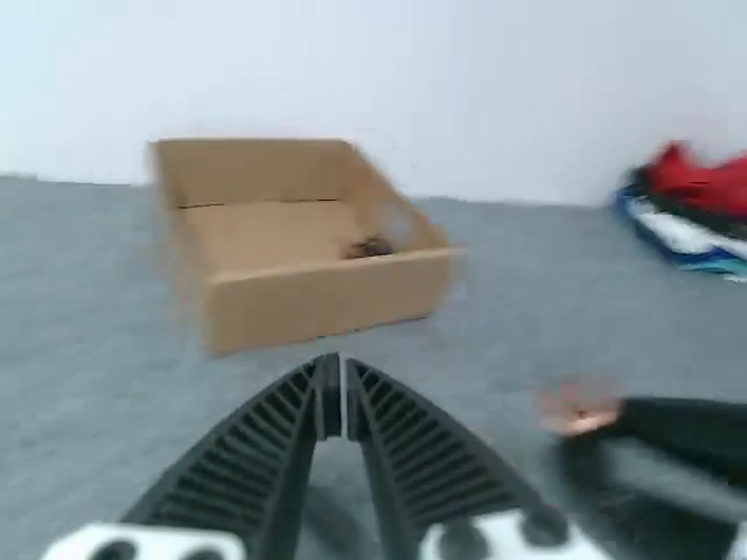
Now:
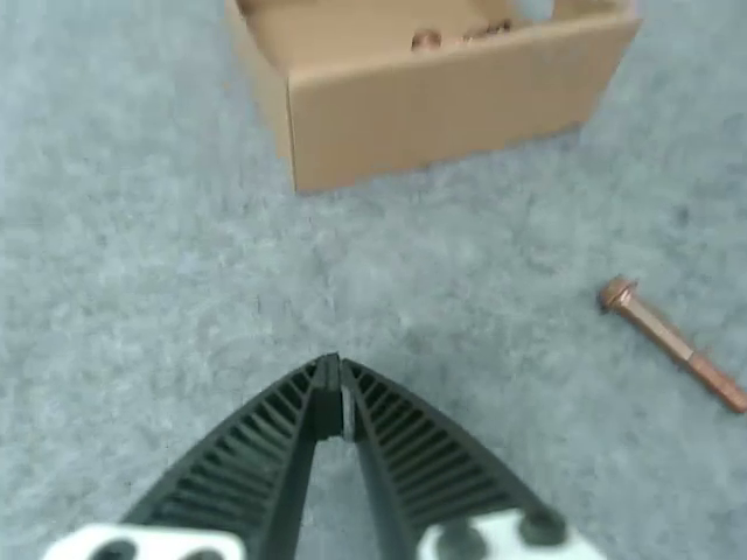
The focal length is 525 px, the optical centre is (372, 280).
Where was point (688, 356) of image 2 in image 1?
hidden
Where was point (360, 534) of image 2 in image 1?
out of view
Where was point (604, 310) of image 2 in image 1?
hidden
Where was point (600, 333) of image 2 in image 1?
hidden
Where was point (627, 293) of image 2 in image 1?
hidden
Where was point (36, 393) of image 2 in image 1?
out of view
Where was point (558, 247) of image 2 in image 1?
hidden
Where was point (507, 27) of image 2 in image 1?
[378, 233]
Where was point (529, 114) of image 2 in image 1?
[389, 301]
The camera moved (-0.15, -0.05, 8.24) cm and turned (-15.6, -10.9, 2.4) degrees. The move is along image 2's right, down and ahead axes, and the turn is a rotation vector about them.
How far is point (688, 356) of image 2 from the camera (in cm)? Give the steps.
In image 1: hidden, so can't triangulate
Estimated depth ≈ 23.0 cm
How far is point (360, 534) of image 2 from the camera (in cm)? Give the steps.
In image 1: out of view, so can't triangulate
Estimated depth ≈ 18.9 cm
